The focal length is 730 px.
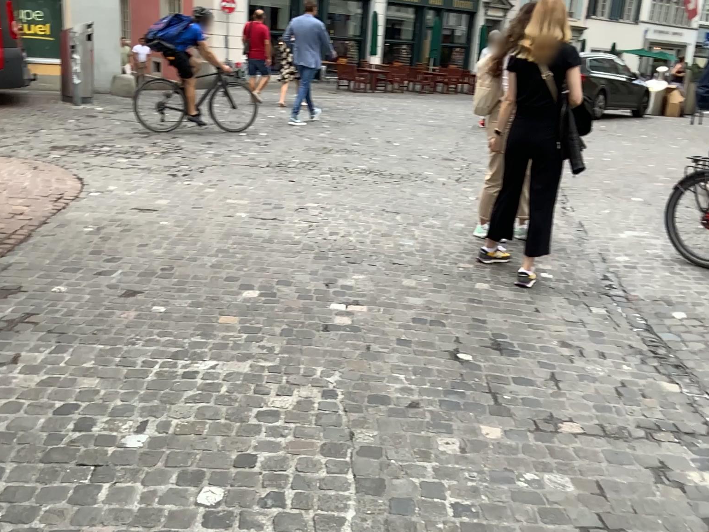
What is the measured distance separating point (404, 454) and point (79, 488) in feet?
3.56

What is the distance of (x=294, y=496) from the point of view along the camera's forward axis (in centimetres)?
234

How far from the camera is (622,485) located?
2.55 meters

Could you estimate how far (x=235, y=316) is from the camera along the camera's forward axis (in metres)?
3.73

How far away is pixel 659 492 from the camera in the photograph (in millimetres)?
2530

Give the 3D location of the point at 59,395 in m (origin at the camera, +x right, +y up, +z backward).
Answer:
(-1.15, -0.51, -2.86)

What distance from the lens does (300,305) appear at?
3920 mm

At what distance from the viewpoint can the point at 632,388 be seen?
10.7ft

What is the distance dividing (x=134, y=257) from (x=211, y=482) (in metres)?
2.45

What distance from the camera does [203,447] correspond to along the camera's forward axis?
8.41 ft

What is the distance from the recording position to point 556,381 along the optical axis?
10.8 ft

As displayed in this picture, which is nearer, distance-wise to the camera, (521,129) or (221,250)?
(521,129)

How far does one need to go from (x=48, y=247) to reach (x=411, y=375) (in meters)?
2.69

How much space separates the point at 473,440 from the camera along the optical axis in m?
2.74

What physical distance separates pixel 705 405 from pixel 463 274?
173 cm

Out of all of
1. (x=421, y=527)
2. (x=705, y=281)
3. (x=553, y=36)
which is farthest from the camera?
(x=705, y=281)

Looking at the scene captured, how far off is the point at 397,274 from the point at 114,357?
73.8 inches

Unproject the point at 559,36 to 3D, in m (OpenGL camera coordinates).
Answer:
(1.19, 1.33, -4.23)

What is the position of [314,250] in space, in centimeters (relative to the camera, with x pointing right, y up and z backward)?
(-26, 10, -486)

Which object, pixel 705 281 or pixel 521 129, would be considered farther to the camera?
pixel 705 281

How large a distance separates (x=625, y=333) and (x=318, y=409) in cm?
189

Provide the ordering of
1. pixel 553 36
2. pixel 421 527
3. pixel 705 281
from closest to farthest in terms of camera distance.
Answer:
pixel 421 527
pixel 553 36
pixel 705 281
